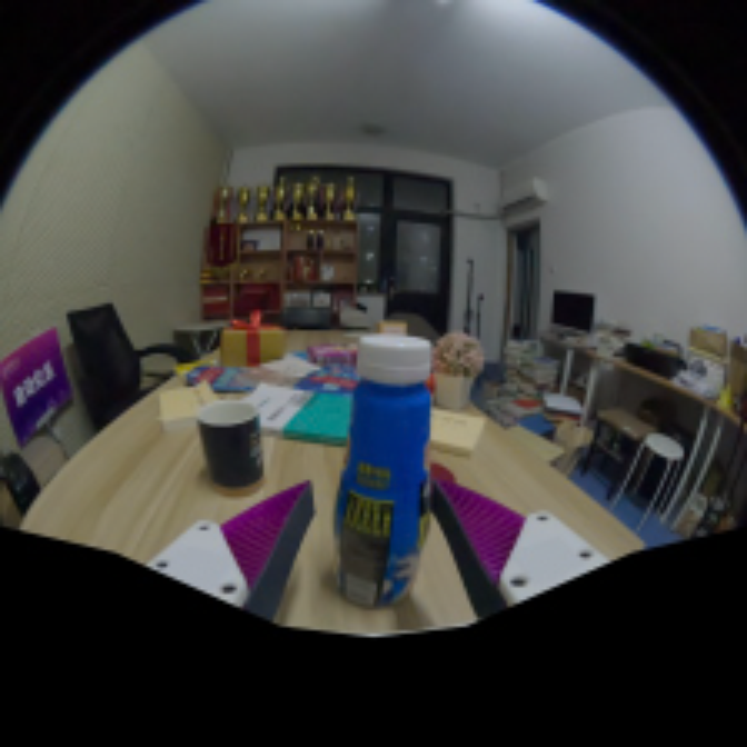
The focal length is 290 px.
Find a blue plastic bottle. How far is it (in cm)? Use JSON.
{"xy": [385, 485], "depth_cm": 15.1}
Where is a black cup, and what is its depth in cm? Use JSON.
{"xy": [231, 438], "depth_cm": 29.4}
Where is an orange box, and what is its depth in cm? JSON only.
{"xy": [251, 341], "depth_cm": 83.4}
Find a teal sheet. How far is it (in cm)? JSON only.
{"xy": [318, 418], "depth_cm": 51.8}
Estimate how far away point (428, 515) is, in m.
0.173
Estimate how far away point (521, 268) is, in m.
3.509
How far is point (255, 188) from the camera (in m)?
2.854
